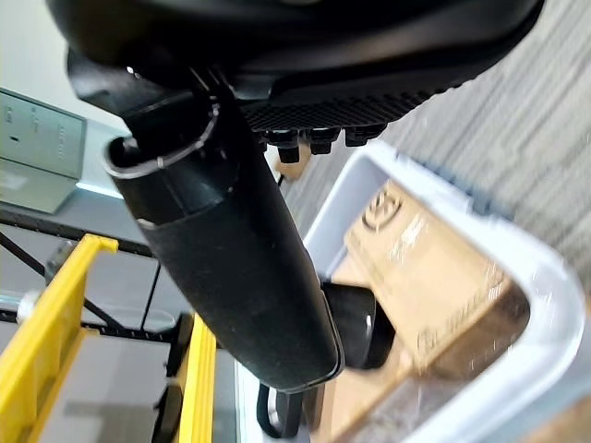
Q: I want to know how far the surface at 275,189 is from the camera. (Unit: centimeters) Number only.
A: 6.6
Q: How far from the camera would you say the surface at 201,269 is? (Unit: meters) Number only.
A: 0.060
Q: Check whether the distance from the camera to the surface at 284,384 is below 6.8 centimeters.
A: Nope
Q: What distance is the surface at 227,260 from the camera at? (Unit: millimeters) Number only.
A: 60
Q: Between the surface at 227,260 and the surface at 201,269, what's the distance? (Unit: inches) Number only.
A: 0.2
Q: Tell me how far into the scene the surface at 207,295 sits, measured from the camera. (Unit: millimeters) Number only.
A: 64
